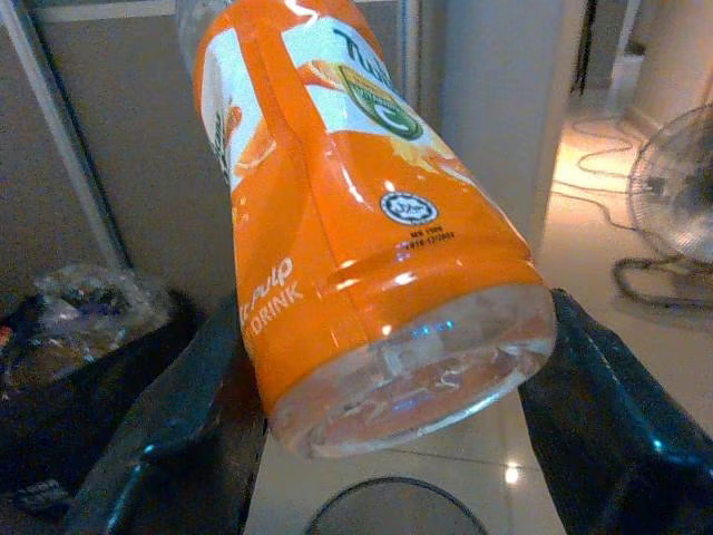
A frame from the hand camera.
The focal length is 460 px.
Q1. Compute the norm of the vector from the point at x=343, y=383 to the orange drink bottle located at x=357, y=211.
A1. 2.4 cm

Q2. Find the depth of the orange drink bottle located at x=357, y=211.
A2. 6.4 cm

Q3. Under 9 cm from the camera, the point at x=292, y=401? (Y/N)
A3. Y

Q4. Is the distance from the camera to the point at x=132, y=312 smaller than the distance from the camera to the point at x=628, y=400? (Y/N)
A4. N

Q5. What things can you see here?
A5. I can see a plastic drink bottle, a fan, some cables, a clear plastic bag and a shiny tiled floor.

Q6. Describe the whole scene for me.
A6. A plastic bottle with a bright orange label is held up close to the camera, with dark gripper parts on either side. Behind it are grey panels and a pale, shiny floor. A fan stands on the right near some loose cables, and a clear plastic bag lies on the left.

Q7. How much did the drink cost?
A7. I can't tell from a photo.

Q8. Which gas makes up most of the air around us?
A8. Nitrogen.

